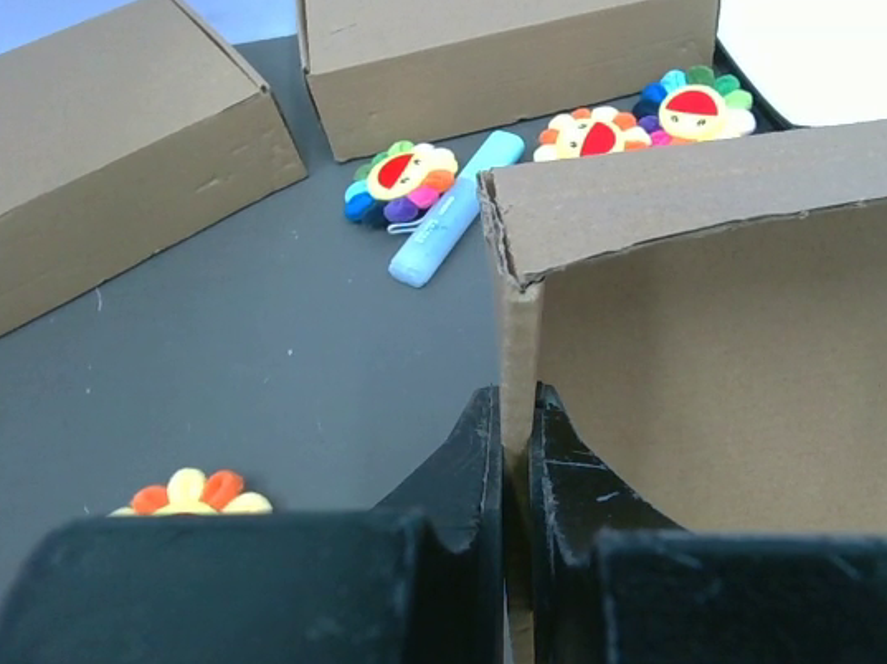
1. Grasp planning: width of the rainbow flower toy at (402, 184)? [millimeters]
64 mm
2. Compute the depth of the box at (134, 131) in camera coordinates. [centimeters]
35.5 cm
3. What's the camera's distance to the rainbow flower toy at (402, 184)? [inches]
14.6 in
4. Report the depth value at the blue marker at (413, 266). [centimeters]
34.0 cm
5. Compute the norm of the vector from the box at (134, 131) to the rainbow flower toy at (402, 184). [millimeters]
150 mm
